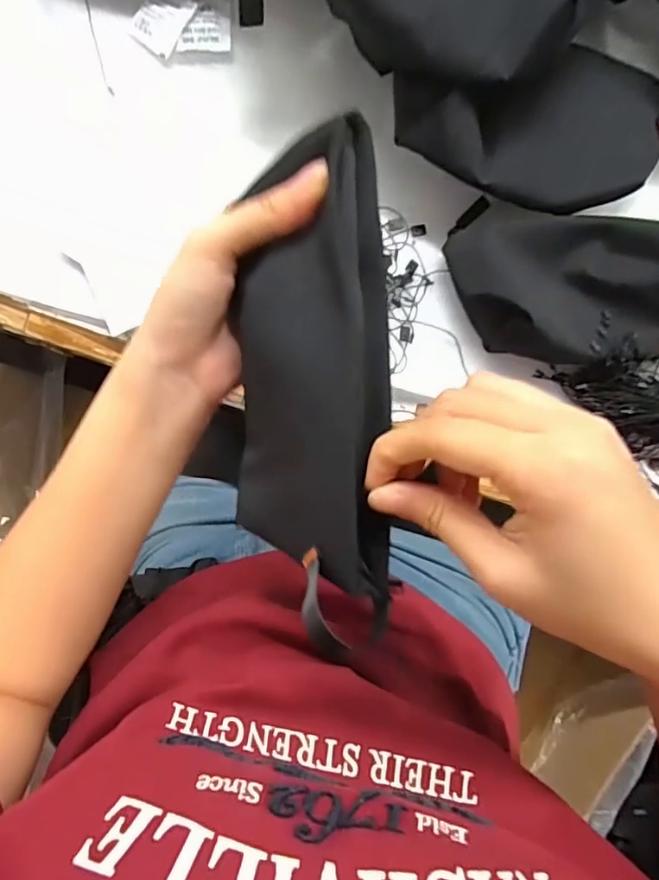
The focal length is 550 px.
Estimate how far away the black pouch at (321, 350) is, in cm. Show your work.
Edge pixels: (314, 127), (331, 655)
True size: about 23.5 cm
Apparent size = sqrt((331 - 314)^2 + (655 - 127)^2) = 528 px
Distance = focal length * true size / apparent size = 550 * 23.5 / 528 = 24.5 cm
